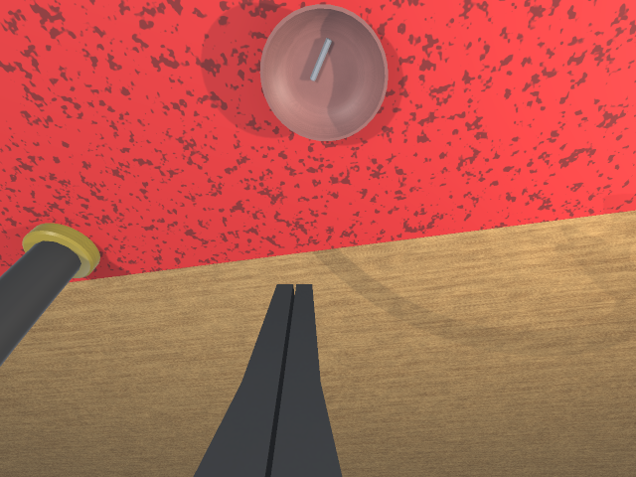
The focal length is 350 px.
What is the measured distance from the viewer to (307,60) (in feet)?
1.090

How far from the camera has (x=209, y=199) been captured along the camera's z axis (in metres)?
0.447

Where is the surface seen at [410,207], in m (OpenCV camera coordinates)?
(0.119, -0.040, 0.435)

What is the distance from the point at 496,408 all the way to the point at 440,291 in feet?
3.854

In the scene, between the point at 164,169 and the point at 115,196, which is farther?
the point at 115,196

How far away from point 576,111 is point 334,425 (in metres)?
2.398

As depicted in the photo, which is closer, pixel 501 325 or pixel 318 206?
pixel 318 206

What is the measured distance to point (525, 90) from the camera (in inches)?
13.29

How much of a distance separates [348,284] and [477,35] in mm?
1183

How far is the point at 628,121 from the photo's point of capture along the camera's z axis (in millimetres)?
348

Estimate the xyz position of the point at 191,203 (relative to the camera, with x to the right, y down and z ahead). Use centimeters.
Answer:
(-16.2, -4.5, 45.3)

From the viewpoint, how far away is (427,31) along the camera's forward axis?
0.312 meters

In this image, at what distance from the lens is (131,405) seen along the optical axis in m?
2.246

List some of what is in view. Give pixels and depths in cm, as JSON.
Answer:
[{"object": "bowl", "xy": [338, 79], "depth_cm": 34.1}]

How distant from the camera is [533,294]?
1.404m

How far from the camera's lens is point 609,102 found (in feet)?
1.110

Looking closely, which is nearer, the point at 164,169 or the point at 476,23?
the point at 476,23

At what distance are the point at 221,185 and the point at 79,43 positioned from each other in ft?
0.608
